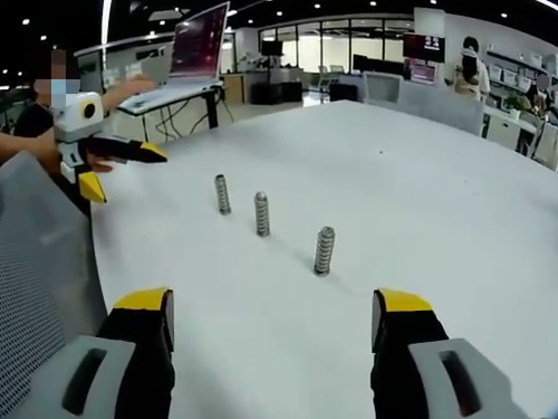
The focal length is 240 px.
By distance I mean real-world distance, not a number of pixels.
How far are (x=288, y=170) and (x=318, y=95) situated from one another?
5.55 metres

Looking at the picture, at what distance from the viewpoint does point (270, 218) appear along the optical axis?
0.32 meters

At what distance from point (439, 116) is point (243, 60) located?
214.25 inches

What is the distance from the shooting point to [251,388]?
0.14 m

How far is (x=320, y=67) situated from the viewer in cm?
512.7

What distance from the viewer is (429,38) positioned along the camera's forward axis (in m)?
2.20

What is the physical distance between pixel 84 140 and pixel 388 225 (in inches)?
17.54

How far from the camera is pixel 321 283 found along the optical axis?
22.9 cm

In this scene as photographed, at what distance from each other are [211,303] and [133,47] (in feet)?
20.74

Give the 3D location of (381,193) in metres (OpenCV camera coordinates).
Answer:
(0.169, -0.023, 0.366)

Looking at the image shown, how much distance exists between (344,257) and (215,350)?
0.17 m

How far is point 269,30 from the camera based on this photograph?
501.6 cm

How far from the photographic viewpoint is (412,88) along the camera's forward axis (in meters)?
0.91

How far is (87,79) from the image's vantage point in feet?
11.70

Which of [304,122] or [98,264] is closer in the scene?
[98,264]

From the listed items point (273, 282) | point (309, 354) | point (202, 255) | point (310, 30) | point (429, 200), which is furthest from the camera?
point (310, 30)

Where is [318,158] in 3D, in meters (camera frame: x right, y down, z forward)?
(0.085, -0.109, 0.493)

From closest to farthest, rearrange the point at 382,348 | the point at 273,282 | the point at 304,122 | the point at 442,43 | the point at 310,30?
the point at 382,348, the point at 273,282, the point at 304,122, the point at 442,43, the point at 310,30

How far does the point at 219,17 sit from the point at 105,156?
493mm

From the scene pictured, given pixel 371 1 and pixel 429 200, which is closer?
pixel 429 200

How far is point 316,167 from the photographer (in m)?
0.45

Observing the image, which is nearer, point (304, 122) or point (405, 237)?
point (405, 237)

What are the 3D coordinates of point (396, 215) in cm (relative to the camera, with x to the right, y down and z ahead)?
(17.2, 1.1, 31.7)
